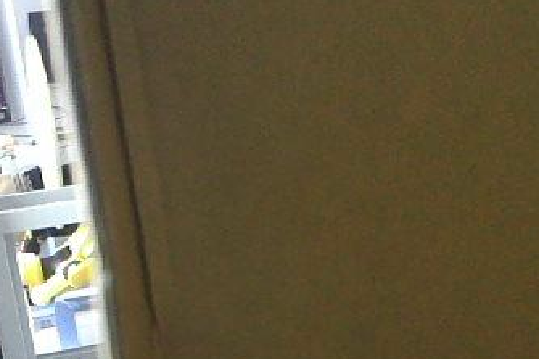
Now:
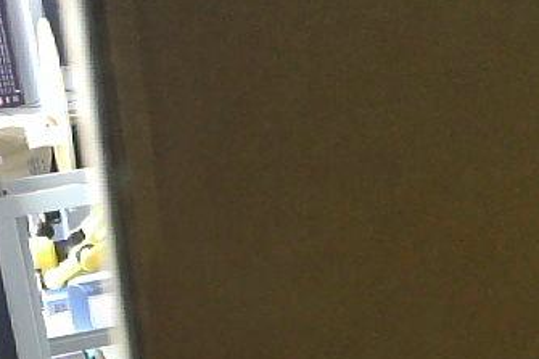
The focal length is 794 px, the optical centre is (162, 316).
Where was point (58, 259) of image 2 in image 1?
[45, 276]
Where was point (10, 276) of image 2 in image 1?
out of view
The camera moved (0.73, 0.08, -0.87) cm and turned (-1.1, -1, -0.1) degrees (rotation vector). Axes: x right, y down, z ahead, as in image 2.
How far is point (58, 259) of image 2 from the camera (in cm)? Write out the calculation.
Same point in image 1: (45, 276)
Lens distortion: small
Without the rotation = (45, 276) rotated by (1.1, 1, 0.1) degrees = (59, 261)
Parallax in y = 261 - 259 = 2 px, too small to triangulate
Estimated depth ≈ 337.8 cm
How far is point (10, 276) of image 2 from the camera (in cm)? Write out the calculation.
Same point in image 1: out of view, so can't triangulate
Estimated depth ≈ 172.7 cm
